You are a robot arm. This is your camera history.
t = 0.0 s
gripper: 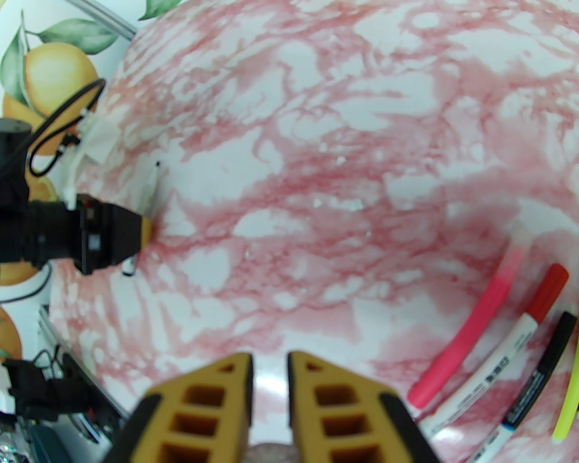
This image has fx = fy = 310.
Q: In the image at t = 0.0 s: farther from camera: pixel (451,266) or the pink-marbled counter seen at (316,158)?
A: the pink-marbled counter seen at (316,158)
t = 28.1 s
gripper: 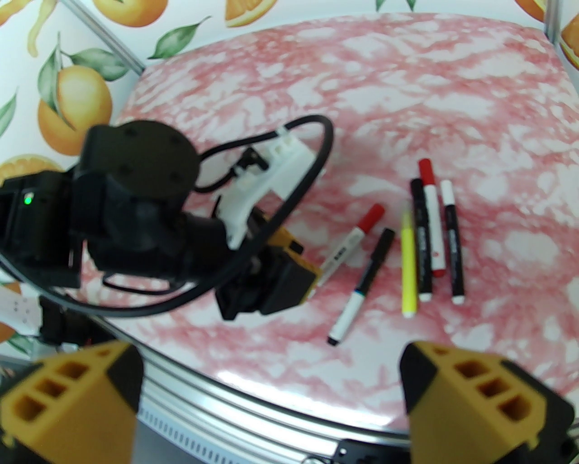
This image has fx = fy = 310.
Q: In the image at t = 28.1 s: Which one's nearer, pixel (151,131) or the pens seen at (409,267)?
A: pixel (151,131)
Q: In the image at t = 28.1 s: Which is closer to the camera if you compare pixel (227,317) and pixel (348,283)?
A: pixel (227,317)
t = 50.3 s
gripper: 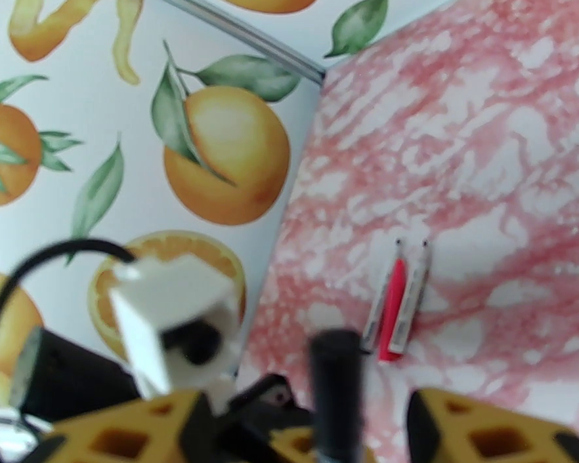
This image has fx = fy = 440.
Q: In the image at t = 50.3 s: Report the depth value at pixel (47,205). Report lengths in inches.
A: 27 inches
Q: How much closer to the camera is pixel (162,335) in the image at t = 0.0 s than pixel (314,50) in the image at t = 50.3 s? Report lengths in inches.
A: 23 inches
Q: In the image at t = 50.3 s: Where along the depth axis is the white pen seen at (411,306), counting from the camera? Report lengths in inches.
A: 17 inches
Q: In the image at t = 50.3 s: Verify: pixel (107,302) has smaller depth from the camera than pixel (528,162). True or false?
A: false
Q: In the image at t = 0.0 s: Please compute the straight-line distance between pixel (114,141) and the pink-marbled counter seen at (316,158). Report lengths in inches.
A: 8 inches
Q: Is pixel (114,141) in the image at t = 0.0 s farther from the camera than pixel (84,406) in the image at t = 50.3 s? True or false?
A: true
